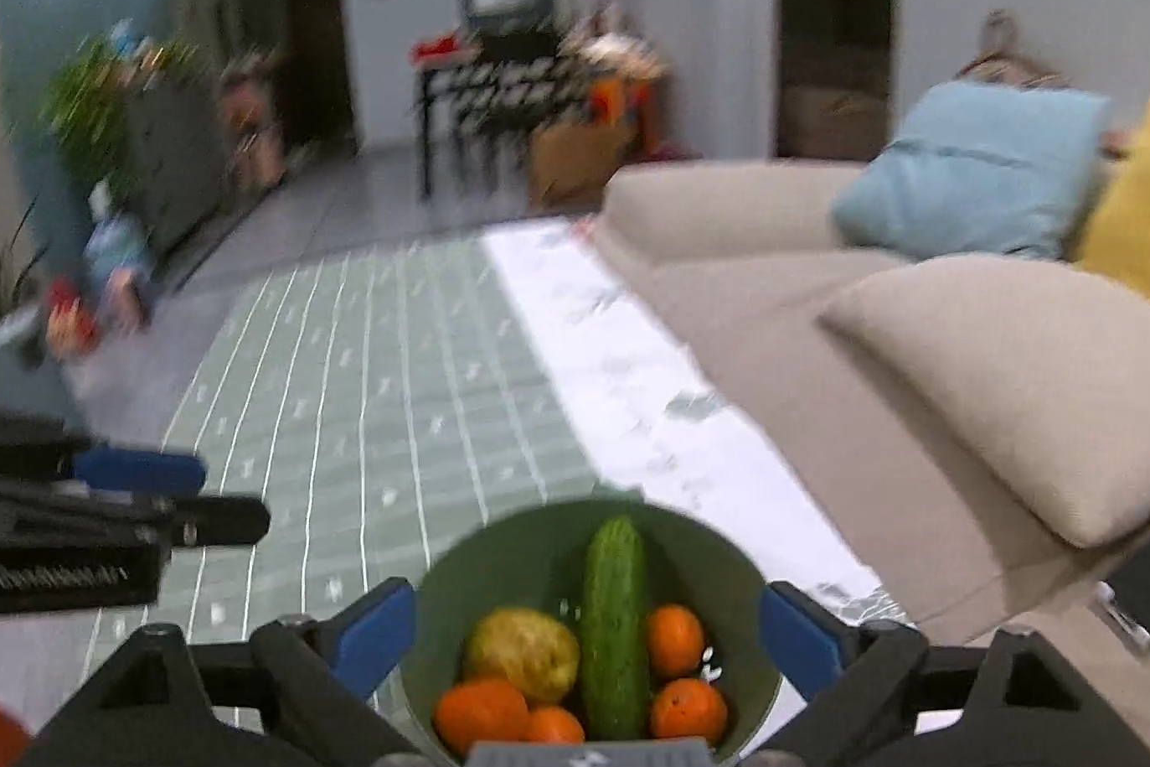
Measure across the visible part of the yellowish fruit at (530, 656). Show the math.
Actual span: about 6.3 cm
Edges: (468, 634), (578, 673)
Span in pixels = sqrt((578 - 468)^2 + (673 - 634)^2) = 117 px
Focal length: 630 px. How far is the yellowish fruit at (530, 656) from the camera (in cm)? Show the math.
Depth = focal length * actual span / span in pixels = 630 * 6.3 / 117 = 33.9 cm
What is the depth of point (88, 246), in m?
1.900
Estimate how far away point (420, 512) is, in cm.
48.7
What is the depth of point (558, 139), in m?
2.442
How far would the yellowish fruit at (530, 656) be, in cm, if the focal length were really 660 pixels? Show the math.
Depth = focal length * actual span / span in pixels = 660 * 6.3 / 117 = 35.5 cm
